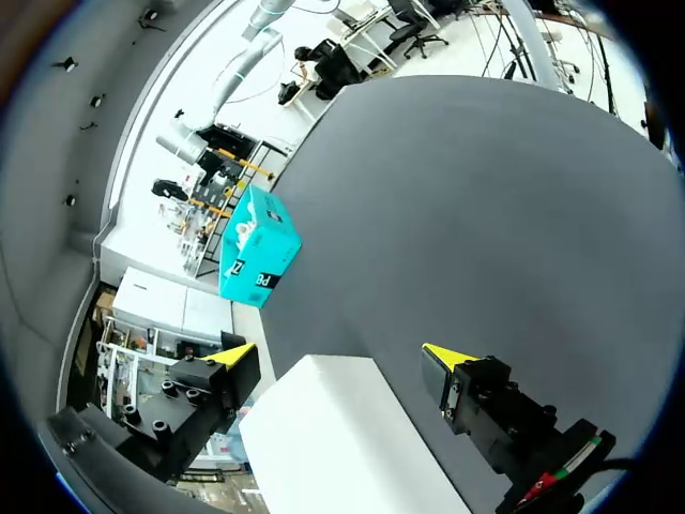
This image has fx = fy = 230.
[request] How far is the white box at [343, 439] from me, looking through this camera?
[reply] 19.1 centimeters
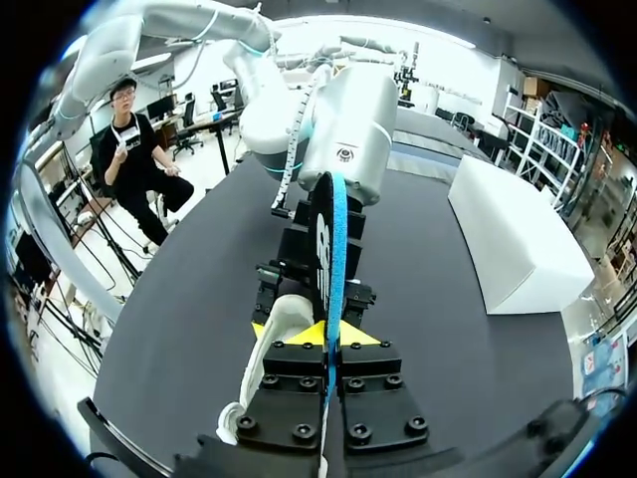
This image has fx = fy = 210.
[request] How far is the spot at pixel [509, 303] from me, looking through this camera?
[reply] 25.0 centimeters
